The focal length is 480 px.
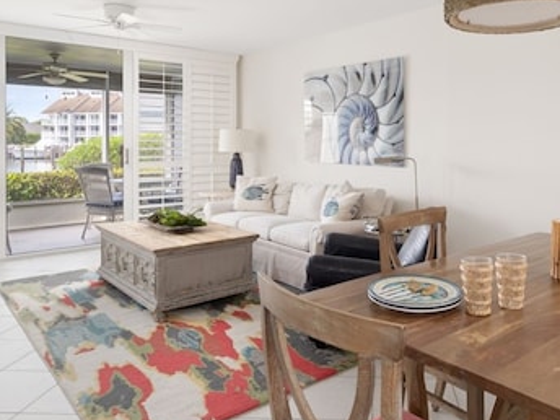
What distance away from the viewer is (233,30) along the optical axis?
16.3 feet

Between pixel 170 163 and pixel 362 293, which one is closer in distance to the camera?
pixel 362 293

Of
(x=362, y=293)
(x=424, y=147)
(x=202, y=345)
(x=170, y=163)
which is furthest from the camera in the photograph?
(x=170, y=163)

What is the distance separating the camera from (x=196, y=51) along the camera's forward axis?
6052 mm

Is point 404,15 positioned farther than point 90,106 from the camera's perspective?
No

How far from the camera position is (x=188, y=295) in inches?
140

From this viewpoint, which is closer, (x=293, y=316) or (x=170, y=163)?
(x=293, y=316)

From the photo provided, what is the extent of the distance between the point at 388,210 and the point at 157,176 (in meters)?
3.05

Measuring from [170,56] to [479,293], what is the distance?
5.45m

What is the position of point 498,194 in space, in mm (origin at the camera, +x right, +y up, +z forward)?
(1712, 119, 3540)

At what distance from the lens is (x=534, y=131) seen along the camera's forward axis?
3.25 meters

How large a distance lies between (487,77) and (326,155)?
1992mm

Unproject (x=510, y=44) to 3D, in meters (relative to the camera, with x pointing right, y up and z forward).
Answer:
(1.75, 1.25, 3.32)

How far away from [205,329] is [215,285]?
469mm

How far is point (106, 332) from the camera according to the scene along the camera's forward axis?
330cm

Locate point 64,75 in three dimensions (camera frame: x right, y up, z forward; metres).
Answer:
(-2.85, 1.82, 6.63)

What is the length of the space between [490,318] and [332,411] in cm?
128

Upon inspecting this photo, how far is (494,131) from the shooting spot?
11.6ft

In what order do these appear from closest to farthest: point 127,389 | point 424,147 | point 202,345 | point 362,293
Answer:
point 362,293 < point 127,389 < point 202,345 < point 424,147

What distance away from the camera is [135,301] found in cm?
382

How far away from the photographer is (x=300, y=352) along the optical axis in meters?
2.90

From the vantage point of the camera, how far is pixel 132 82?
18.9 ft

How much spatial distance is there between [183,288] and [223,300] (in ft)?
1.34
